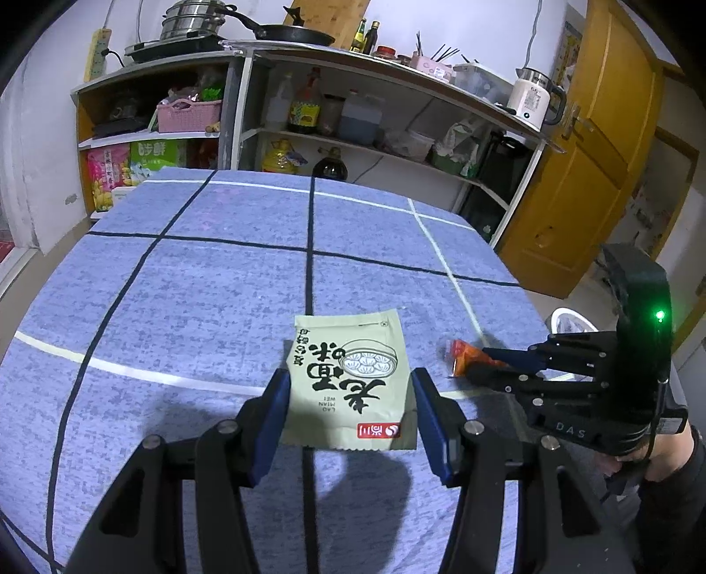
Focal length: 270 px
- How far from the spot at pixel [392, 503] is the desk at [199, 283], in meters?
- 0.209 m.
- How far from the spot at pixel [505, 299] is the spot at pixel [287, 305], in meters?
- 0.261 m.
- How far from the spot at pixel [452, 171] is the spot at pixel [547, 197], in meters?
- 0.448 m.
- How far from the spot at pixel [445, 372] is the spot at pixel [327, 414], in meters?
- 0.125 m.
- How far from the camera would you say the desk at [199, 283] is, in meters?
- 0.197 m.
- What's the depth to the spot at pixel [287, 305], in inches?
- 8.2 in.
